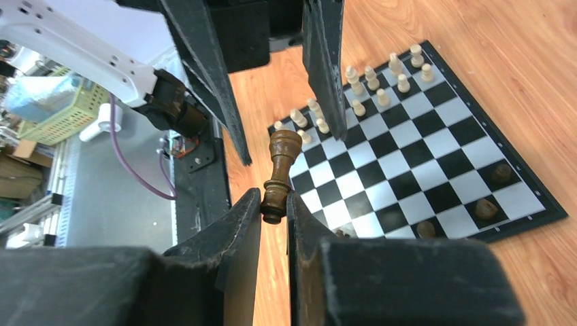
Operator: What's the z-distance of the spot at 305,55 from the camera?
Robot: 195 mm
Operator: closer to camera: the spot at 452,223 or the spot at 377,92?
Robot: The spot at 452,223
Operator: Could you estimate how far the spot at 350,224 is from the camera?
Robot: 381 mm
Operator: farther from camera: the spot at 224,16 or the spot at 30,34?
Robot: The spot at 30,34
